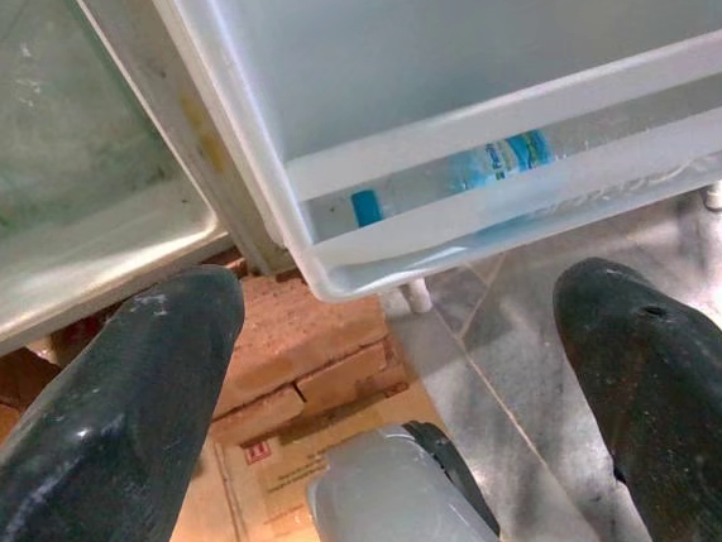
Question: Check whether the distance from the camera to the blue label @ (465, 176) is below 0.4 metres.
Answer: yes

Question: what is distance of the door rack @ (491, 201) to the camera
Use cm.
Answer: 30.5 centimetres

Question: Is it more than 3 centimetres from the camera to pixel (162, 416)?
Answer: yes

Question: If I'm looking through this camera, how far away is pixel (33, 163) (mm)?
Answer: 438 millimetres

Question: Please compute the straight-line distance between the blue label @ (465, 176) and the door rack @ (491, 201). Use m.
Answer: 0.022 metres

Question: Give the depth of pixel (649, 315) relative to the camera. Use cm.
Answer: 7.4 centimetres

